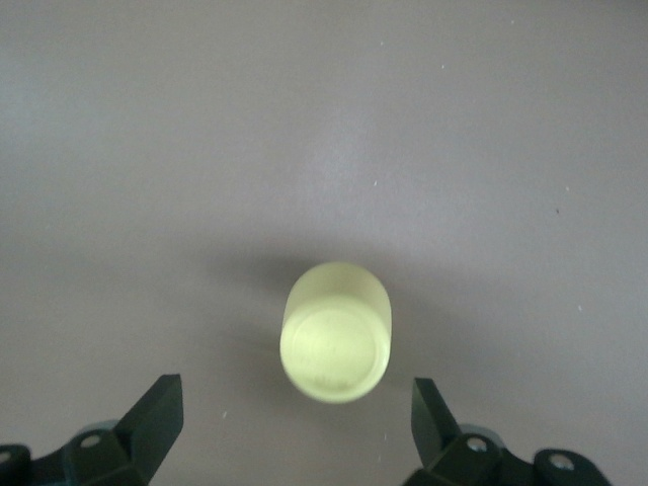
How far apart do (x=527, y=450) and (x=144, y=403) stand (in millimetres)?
267

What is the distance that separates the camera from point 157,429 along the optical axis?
12.8 centimetres

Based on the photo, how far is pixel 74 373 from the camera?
29.4 centimetres

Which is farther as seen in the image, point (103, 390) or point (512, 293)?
point (103, 390)

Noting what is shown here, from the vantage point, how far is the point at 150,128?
285 mm

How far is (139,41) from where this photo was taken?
0.284 m

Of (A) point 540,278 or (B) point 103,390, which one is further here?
(B) point 103,390

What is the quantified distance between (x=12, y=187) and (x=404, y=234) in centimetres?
29.4

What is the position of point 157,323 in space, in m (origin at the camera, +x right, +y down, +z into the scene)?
(-0.125, 0.058, 0.289)

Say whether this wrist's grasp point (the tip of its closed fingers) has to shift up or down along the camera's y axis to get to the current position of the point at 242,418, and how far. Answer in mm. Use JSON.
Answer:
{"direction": "down", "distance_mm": 68}

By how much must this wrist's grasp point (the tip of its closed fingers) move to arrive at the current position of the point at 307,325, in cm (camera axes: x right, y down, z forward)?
(0.1, -1.9, 3.5)

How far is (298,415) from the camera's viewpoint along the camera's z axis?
0.934ft

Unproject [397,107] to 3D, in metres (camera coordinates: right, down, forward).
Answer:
(0.050, -0.096, 0.274)

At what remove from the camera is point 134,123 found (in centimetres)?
28.6

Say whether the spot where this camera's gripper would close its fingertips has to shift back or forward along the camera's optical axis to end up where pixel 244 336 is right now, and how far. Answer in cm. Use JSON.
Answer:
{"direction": "forward", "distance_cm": 12.1}

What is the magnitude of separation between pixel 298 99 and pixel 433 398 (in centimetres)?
22.1

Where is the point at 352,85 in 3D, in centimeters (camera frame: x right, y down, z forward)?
(1.8, -11.2, 27.5)

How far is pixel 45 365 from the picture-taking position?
295 mm

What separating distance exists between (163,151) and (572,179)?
29.0 cm

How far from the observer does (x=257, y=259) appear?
0.928 ft

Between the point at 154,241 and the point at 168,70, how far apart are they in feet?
0.411

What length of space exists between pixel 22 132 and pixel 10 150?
1.7cm

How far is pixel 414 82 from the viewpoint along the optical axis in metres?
0.273

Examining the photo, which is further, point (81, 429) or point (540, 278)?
point (81, 429)

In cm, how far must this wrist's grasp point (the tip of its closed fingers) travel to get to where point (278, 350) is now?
12.4
